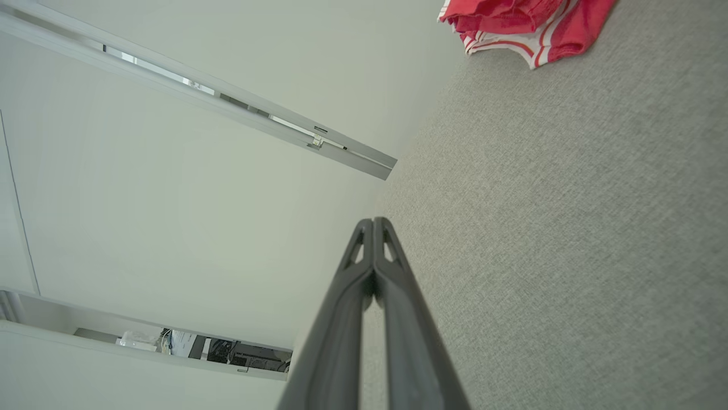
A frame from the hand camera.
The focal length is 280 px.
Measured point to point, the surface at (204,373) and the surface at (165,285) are 0.350 meters apart.
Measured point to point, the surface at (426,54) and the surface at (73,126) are 0.922 meters apart.
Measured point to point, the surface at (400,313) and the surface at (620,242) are 0.143 meters apart.
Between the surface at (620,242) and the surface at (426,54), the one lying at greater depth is the surface at (426,54).
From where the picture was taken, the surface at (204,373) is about 0.955 meters away.
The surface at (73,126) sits 0.701 meters from the camera.
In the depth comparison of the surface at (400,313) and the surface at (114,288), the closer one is the surface at (400,313).
